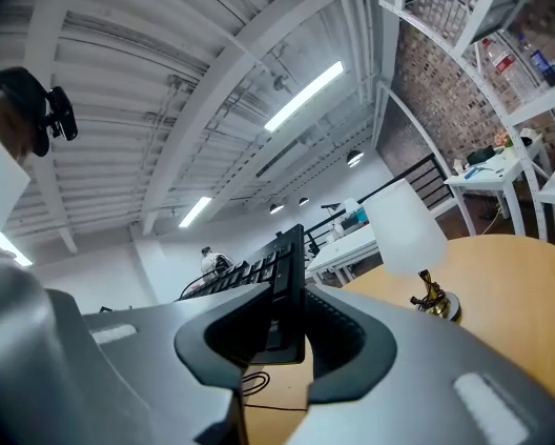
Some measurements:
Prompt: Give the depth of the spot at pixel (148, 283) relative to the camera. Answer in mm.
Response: 3078 mm.

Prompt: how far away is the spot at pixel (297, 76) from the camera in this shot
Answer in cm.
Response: 181 cm.

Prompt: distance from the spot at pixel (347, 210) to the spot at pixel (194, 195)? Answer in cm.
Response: 349 cm.

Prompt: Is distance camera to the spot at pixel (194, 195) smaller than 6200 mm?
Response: Yep.

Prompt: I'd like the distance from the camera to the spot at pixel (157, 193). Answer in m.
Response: 2.23 m.

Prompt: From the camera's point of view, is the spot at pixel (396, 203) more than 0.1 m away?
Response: Yep.

